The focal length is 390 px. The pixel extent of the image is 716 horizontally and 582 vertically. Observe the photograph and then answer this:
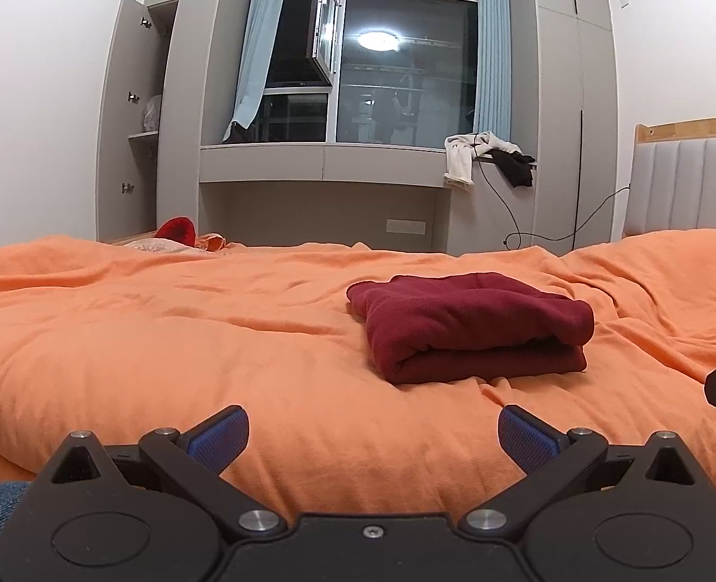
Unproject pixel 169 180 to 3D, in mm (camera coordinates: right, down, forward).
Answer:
(-1080, -644, 1982)

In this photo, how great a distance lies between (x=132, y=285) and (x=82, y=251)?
227 mm

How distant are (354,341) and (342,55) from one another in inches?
108.56

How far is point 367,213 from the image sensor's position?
99.51 inches

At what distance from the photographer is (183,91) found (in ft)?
6.086

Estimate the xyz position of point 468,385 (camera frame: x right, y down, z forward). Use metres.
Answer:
(0.084, 0.071, 0.280)

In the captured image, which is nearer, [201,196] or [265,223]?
[201,196]

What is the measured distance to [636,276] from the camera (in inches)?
22.66

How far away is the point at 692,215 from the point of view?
3.311ft

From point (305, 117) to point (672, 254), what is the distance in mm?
2505

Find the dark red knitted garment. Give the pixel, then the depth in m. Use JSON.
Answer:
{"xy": [473, 326], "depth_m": 0.287}

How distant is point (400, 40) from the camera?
2.456m

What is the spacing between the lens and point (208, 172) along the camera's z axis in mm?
1989

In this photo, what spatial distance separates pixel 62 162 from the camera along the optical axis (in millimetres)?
1465

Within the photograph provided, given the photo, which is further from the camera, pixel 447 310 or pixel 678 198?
pixel 678 198

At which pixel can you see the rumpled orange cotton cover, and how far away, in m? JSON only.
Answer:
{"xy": [162, 352], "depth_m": 0.270}

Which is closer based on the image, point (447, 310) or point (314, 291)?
point (447, 310)

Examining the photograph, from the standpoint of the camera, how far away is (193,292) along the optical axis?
0.546 metres

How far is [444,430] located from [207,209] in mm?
2208
